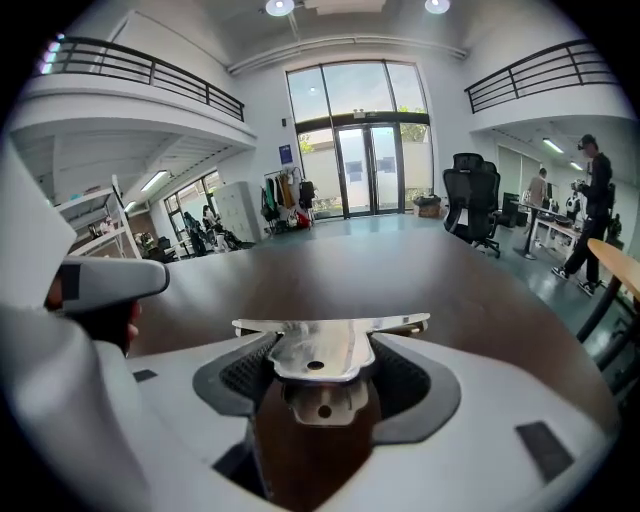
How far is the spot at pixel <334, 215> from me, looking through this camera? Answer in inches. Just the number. 169.1
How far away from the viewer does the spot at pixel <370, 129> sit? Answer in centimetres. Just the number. 312.5
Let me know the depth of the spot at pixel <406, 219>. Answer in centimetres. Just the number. 348.5
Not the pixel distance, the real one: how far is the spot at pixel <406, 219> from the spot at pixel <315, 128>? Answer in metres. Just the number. 3.340
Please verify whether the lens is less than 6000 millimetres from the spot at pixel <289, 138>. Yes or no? Yes.
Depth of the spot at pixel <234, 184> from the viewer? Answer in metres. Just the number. 3.335
